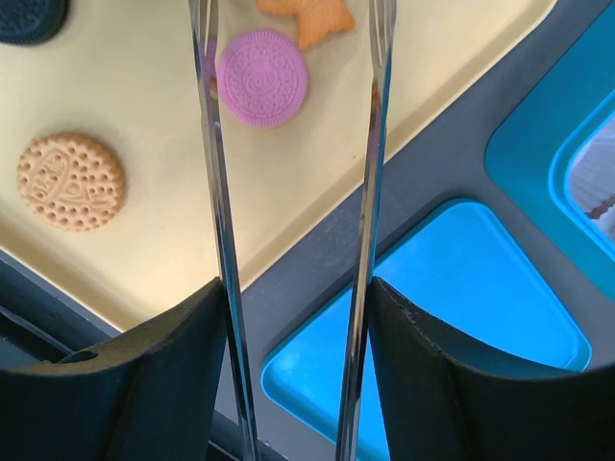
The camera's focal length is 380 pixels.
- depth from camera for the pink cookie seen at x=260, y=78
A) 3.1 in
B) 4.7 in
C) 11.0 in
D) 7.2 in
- D
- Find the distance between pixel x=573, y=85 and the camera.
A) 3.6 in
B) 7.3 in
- B
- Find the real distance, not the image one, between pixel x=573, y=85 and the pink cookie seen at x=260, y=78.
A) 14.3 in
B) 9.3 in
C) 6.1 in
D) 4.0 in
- C
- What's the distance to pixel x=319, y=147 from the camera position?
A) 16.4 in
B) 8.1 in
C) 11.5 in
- B
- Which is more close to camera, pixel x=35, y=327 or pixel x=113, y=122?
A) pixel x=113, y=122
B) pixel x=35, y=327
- A
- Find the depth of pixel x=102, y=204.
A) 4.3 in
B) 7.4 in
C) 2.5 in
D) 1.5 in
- B
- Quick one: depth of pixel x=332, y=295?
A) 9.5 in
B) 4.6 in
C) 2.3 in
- A
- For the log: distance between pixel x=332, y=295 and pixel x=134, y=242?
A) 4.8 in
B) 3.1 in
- A
